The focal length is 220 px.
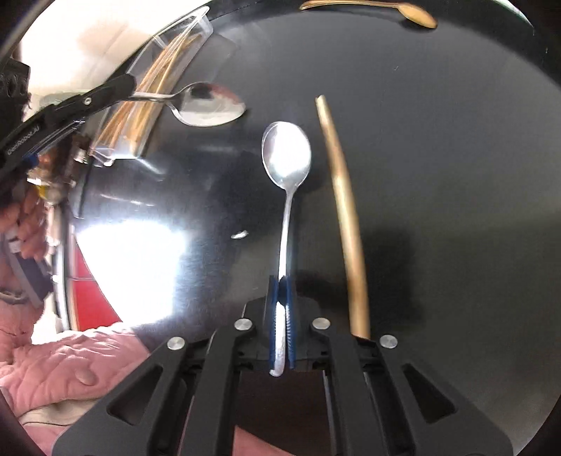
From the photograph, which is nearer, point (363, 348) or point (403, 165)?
point (363, 348)

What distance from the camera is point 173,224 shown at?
0.182 m

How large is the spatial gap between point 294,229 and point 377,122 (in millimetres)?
92

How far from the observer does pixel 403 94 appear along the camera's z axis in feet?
0.382

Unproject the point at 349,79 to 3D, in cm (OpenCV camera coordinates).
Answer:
(5.4, -11.8, 13.4)

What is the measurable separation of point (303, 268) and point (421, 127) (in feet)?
0.409

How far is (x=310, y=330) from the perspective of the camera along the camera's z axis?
0.079 metres

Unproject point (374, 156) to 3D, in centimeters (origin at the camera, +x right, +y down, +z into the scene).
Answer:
(5.8, -4.5, 12.0)

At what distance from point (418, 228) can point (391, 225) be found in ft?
0.056

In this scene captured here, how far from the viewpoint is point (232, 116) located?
0.550 ft

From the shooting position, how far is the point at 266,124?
0.509ft

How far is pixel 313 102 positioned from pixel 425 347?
0.185 m

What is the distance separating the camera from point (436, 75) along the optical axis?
0.105 metres

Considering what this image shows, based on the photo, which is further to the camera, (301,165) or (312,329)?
(301,165)

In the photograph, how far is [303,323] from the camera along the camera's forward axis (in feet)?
0.279

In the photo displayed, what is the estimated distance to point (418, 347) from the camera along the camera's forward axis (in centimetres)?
9.5

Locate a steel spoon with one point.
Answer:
[210,105]

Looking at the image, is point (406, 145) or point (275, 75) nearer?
point (406, 145)
